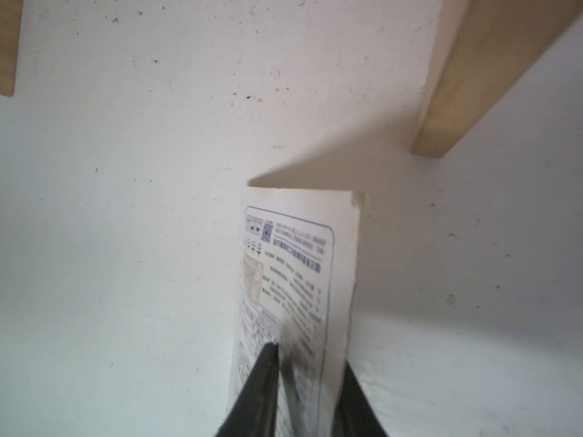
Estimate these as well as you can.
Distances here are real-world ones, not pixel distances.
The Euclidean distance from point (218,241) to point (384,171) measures 10.6 cm.
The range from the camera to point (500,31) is 4.2 cm.
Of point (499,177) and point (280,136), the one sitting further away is point (280,136).
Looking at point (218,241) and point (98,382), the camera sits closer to point (218,241).
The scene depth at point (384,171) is 12.3 cm.
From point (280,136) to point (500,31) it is 10.9 cm.
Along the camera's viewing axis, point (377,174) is 12.4 cm out.
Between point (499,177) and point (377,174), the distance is 5.2 cm.
